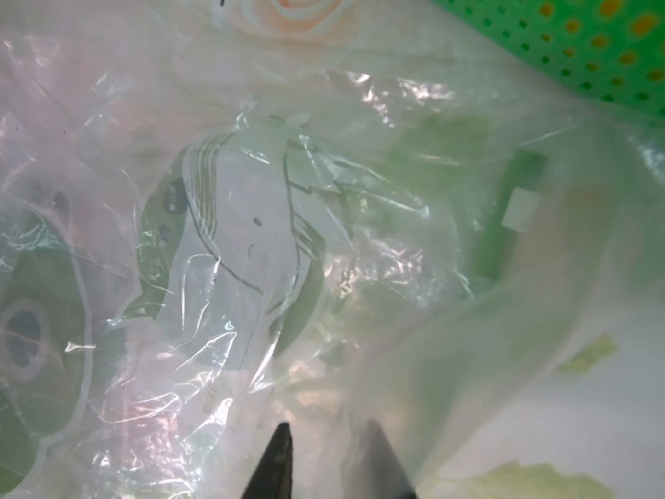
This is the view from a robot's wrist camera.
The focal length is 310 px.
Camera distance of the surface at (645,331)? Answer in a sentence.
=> The surface at (645,331) sits about 11.5 cm away.
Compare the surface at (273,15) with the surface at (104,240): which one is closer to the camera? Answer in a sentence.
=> The surface at (273,15) is closer.
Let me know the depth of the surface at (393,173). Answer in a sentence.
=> That's 13.0 cm.
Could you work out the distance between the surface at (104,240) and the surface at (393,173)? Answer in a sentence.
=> I'd say 15.7 cm.
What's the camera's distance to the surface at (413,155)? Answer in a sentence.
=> I'd say 12.8 cm.
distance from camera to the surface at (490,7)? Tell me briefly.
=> Looks like 10.1 cm.
